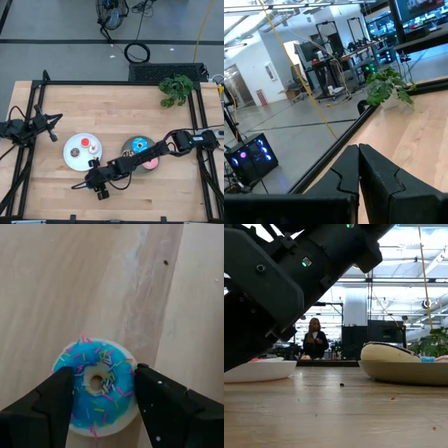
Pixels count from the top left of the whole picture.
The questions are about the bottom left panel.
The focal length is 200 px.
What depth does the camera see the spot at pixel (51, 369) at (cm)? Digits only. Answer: 9.1
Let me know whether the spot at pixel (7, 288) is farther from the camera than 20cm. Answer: no
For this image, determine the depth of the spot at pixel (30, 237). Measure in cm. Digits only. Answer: 11.3
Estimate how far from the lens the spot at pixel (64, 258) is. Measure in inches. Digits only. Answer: 4.4
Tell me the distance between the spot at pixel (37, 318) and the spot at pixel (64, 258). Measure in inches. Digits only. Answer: 1.5
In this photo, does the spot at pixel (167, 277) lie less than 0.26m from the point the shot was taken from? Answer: yes
